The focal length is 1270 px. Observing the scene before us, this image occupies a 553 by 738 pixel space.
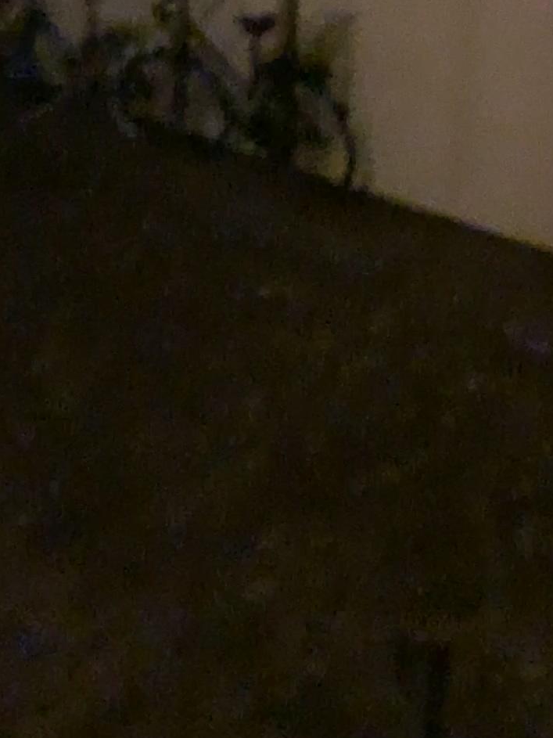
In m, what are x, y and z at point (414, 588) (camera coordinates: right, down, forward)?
(0.37, 0.60, 3.46)

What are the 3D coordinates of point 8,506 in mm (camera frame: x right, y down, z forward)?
(-805, 413, 3896)

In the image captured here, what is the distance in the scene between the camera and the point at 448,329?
492 cm

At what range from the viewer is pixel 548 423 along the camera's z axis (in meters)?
4.28

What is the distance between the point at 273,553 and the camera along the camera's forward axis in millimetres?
3642

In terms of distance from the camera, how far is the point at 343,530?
3.75 m

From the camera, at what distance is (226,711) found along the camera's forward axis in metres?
3.05

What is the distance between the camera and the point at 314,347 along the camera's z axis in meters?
4.81

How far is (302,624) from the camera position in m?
3.34

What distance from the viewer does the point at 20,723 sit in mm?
3022

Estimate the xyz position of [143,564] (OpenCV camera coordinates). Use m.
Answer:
(-0.37, 0.55, 3.60)

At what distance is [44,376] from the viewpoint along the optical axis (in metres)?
4.64
